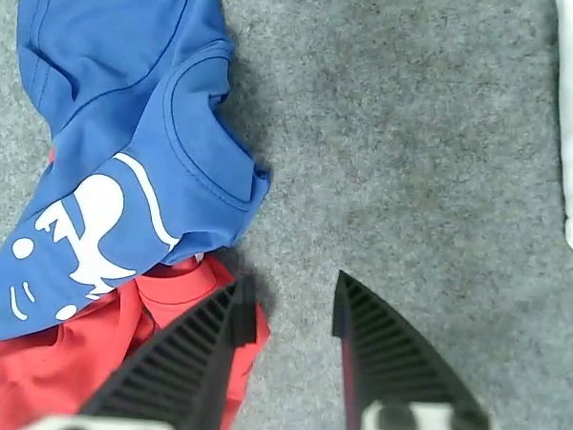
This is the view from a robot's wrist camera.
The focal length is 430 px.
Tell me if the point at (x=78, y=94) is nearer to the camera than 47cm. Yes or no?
yes

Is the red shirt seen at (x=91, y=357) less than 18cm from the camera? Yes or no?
no

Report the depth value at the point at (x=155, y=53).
25cm

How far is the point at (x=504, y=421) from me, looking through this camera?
26cm

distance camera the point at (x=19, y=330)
23cm

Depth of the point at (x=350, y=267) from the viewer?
26cm

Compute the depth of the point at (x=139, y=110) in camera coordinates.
24cm

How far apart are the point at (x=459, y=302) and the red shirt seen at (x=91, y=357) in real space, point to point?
21cm

